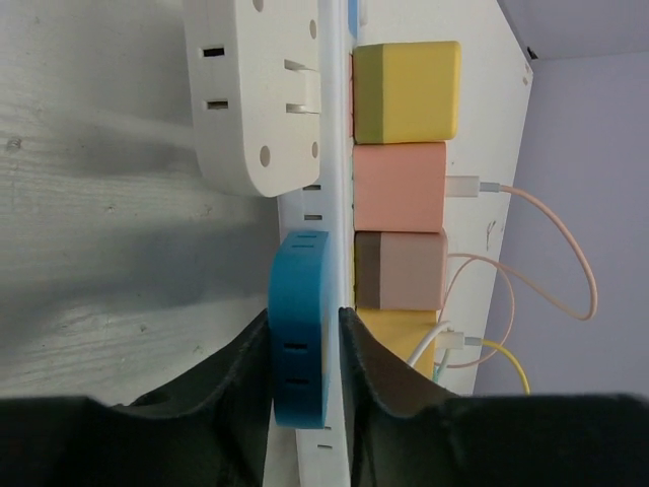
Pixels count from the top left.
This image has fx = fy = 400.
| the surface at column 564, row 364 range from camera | 25.9 inches. |
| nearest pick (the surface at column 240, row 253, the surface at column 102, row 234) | The surface at column 102, row 234. |
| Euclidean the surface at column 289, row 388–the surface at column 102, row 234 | 3.5 inches. |
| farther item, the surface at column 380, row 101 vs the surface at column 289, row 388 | The surface at column 380, row 101. |
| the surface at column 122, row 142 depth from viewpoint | 5.7 inches. |
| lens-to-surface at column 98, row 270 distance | 5.8 inches. |
